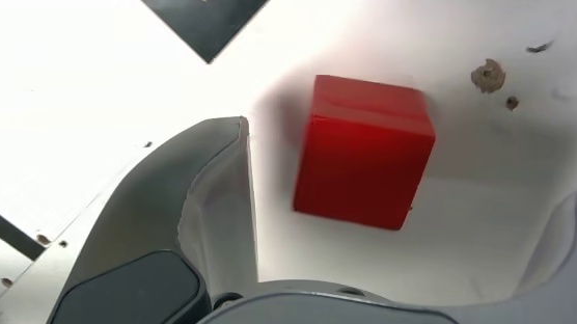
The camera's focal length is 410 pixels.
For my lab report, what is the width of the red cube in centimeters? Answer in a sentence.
The red cube is roughly 3.9 centimetres across.
